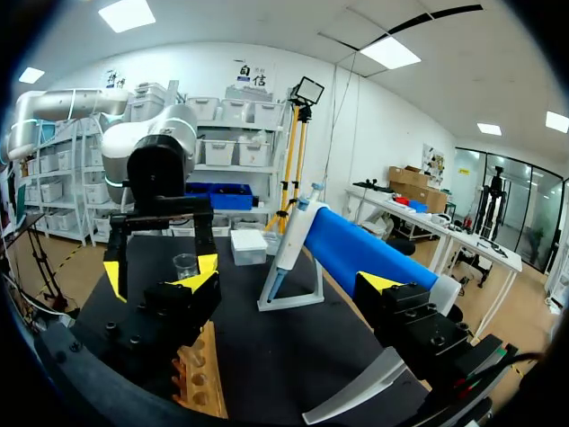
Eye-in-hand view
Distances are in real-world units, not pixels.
(1) Based on this photo, what's the distance between pixel x=130, y=255 and pixel x=324, y=123?
Solution: roughly 2593 millimetres
(2) camera to the white pipette at x=287, y=244 distance pls
Solution: roughly 290 millimetres
(3) Please give distance of pixel x=227, y=87 from the white pipette at x=287, y=244.
Solution: roughly 2344 millimetres
